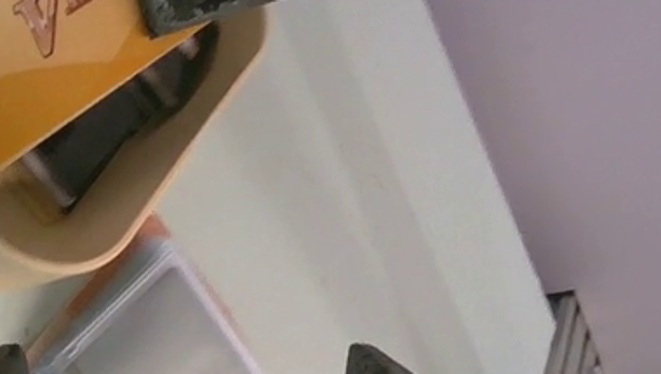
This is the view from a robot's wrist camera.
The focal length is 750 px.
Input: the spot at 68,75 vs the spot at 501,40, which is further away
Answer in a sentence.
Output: Of the spot at 68,75 and the spot at 501,40, the more remote from the camera is the spot at 501,40.
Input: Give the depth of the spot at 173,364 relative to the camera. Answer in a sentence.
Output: The spot at 173,364 appears at a camera distance of 9.3 in.
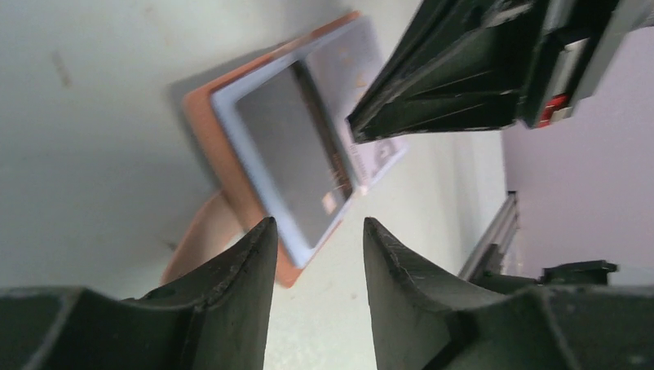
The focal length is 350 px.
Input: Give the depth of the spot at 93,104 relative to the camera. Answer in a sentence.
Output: The spot at 93,104 appears at a camera distance of 4.5 in.
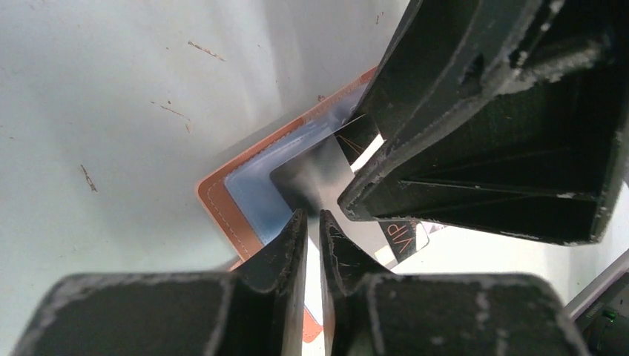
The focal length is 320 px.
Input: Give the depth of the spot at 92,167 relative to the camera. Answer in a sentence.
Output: The spot at 92,167 appears at a camera distance of 4.6 in.
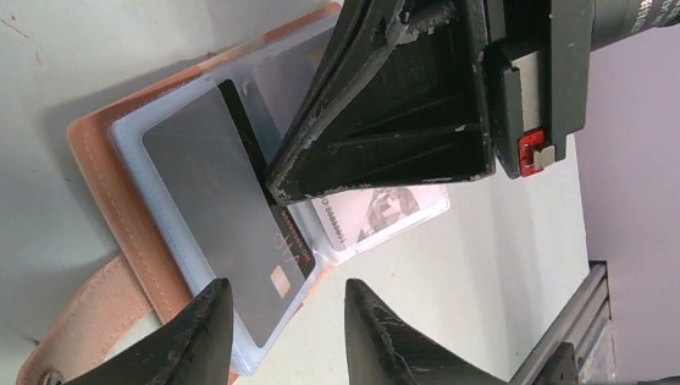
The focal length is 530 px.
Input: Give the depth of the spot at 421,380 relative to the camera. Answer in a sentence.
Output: The spot at 421,380 appears at a camera distance of 3.0 in.
